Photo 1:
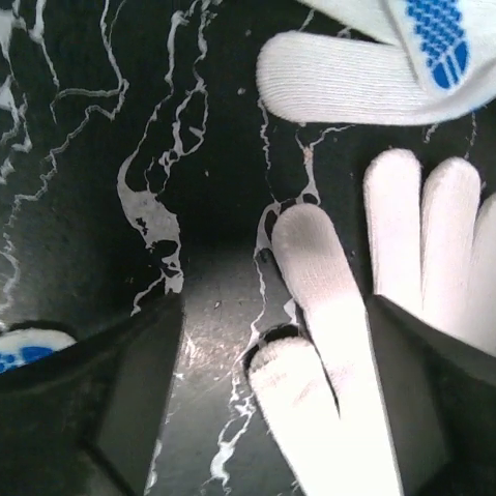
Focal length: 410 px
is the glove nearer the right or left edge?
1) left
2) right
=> 2
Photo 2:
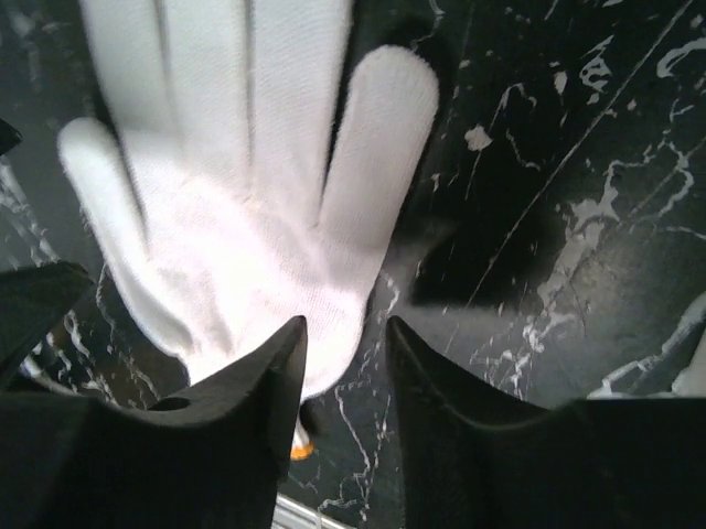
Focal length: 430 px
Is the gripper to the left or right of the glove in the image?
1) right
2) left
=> 1
